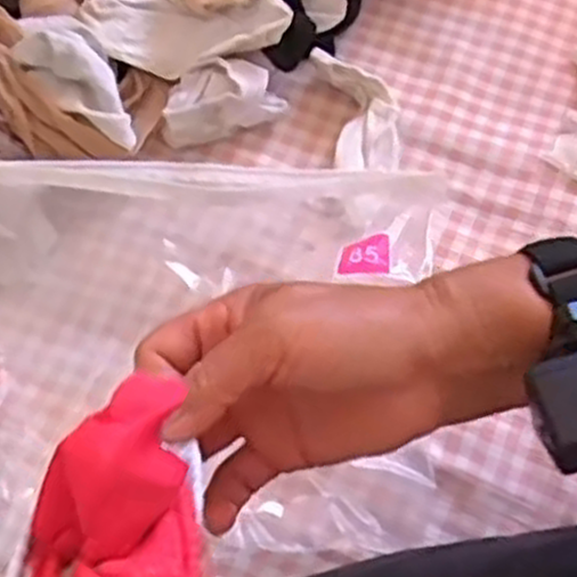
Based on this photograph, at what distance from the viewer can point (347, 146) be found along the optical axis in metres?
0.591

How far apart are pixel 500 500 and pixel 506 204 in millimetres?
189

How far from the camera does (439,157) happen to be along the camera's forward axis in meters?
0.608

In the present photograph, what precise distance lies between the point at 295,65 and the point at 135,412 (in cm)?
39.8

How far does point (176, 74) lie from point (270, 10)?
7.8 centimetres

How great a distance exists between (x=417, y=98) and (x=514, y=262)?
1.030 feet

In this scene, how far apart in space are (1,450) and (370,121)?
311 mm

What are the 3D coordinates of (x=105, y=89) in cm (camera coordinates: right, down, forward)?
(-11.5, -12.5, 54.6)

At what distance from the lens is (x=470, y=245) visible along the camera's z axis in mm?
583

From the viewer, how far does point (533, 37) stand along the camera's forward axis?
650 mm

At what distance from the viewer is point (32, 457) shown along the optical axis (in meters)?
0.518

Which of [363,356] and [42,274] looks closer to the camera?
[363,356]

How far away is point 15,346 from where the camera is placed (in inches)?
21.97

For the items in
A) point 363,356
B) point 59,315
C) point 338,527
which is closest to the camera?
point 363,356

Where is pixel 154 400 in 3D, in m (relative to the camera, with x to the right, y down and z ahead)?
(-0.041, 0.034, 0.275)

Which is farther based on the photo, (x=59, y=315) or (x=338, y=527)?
(x=59, y=315)

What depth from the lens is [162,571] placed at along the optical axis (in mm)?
256

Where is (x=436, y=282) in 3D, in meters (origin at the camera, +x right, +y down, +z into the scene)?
(0.056, -0.003, 0.337)

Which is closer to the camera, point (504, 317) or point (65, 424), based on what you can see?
point (504, 317)

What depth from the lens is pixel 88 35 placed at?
55.6 cm

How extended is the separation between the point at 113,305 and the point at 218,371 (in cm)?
25.1

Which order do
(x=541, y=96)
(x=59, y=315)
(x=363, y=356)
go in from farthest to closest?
(x=541, y=96) → (x=59, y=315) → (x=363, y=356)

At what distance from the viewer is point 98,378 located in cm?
54.3
